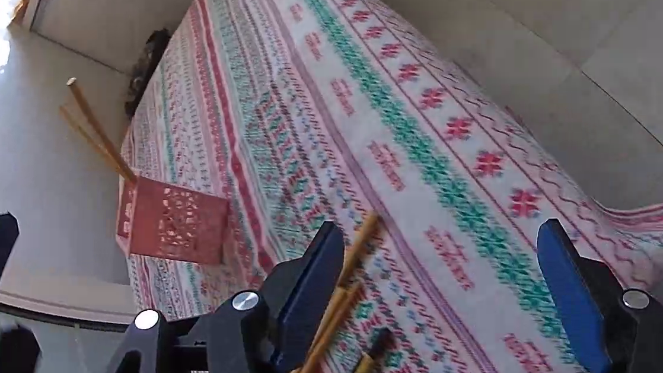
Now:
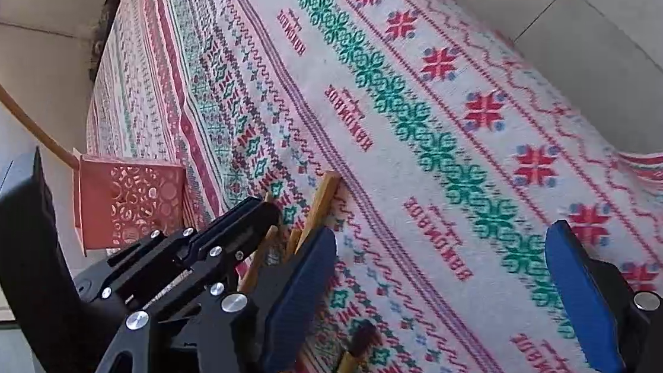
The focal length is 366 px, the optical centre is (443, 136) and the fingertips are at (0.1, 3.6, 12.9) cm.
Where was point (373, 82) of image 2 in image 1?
[407, 140]
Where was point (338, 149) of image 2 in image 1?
[376, 189]
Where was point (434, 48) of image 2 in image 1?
[456, 117]
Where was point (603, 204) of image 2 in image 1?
[573, 231]
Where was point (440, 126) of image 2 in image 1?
[457, 174]
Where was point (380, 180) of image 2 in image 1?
[408, 213]
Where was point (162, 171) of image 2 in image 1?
[209, 200]
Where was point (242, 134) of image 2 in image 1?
[292, 175]
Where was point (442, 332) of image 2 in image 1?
[447, 334]
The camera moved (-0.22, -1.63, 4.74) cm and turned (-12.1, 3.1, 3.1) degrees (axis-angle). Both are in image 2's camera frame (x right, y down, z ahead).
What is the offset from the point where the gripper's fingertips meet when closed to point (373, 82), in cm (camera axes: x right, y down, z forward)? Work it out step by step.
Match in image 1: (407, 140)
Lens distortion: small
With the camera's turn undone = (407, 140) rotated by (12.1, -3.1, -3.1) degrees = (384, 64)
Shift in y = 64 − 82 = -18 px
Pixels from centre = 64 − 136 = -72 px
Depth = (focal length × move down − pixels from centre × move ahead) ÷ shift = (366 × (-1.63) − (-72) × 4.74) ÷ (-18) = (-596.58 − (-341.28)) ÷ (-18) = -255.3 ÷ (-18) = 14.2 cm
Right of the camera = (x − centre x) × depth ÷ focal length = (373 − 443) × 14.2 ÷ 366 = -2.7 cm
Down from the camera = (y − centre y) × depth ÷ focal length = (82 − 136) × 14.2 ÷ 366 = -2.1 cm
From the fingertips = (right, down, depth) − fingertips = (-2.7, -2.1, 14.2) − (0.1, 3.6, 12.9) = (-2.8, -5.7, 1.3) cm
Would closing now pinch that exact spot? no
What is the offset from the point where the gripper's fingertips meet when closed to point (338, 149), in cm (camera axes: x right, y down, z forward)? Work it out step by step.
Match in image 1: (376, 189)
Lens distortion: small
With the camera's turn undone = (376, 189) rotated by (12.1, -3.1, -3.1) degrees = (357, 116)
Shift in y = 116 − 149 = -33 px
Pixels from centre = 116 − 136 = -20 px
Depth = (focal length × move down − pixels from centre × move ahead) ÷ shift = (366 × (-1.63) − (-20) × 4.74) ÷ (-33) = (-596.58 − (-94.8)) ÷ (-33) = -501.78 ÷ (-33) = 15.2 cm
Right of the camera = (x − centre x) × depth ÷ focal length = (338 − 443) × 15.2 ÷ 366 = -4.4 cm
Down from the camera = (y − centre y) × depth ÷ focal length = (149 − 136) × 15.2 ÷ 366 = 0.5 cm
From the fingertips = (right, down, depth) − fingertips = (-4.4, 0.5, 15.2) − (0.1, 3.6, 12.9) = (-4.5, -3.1, 2.3) cm
Would closing now pinch that exact spot? no
